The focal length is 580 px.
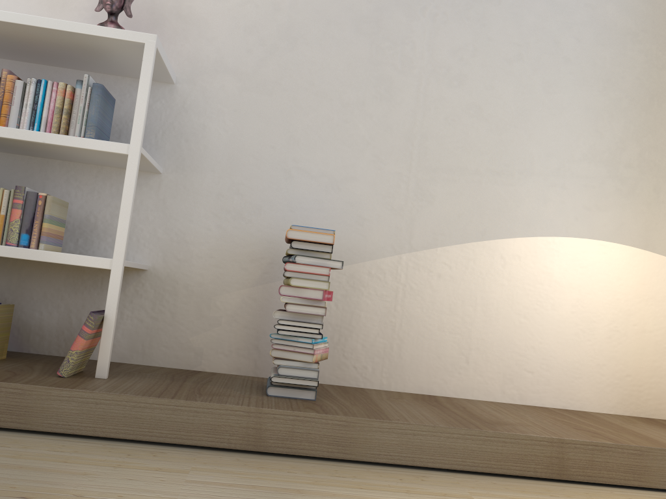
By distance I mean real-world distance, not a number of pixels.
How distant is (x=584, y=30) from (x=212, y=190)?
211 centimetres

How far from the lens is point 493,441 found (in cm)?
212

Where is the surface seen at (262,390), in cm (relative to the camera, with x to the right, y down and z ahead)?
(-29, 59, 240)

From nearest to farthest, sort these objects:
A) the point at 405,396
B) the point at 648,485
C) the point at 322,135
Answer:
the point at 648,485
the point at 405,396
the point at 322,135

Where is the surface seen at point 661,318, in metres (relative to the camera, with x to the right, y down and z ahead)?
(1.69, 0.36, 2.97)

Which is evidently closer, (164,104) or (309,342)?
(309,342)

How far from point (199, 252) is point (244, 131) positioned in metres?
0.63

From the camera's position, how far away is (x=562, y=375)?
9.49 ft

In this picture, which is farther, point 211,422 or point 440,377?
point 440,377

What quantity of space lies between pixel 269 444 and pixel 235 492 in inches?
15.7

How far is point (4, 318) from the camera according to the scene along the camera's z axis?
2.39 m

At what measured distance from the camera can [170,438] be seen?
6.58 ft

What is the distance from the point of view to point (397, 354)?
282 cm

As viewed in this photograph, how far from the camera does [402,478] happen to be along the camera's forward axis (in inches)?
77.1

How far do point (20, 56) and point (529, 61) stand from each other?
98.0 inches

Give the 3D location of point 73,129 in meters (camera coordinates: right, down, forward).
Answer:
(-1.07, -0.49, 2.37)

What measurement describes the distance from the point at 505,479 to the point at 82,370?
1703mm

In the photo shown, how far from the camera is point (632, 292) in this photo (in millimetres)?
2961

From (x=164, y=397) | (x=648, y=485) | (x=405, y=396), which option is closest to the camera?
(x=164, y=397)

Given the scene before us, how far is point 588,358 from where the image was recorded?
291 centimetres

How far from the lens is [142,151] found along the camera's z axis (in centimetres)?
234

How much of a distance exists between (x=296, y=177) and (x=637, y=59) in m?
1.92

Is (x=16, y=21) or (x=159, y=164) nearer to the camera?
(x=16, y=21)
